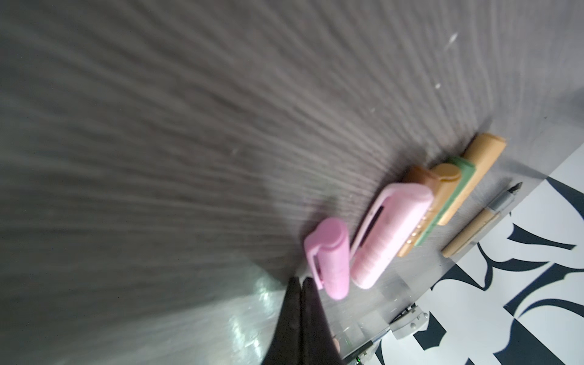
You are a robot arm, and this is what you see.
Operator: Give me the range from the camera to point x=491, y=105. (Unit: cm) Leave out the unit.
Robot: 9.7
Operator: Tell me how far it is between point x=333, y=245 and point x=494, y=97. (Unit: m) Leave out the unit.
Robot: 0.098
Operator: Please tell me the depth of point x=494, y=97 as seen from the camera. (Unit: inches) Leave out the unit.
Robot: 3.7
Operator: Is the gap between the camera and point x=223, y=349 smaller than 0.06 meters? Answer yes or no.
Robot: No
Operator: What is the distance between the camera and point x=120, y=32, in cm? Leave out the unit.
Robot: 2.6
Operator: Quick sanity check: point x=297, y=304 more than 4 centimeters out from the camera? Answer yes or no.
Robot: Yes
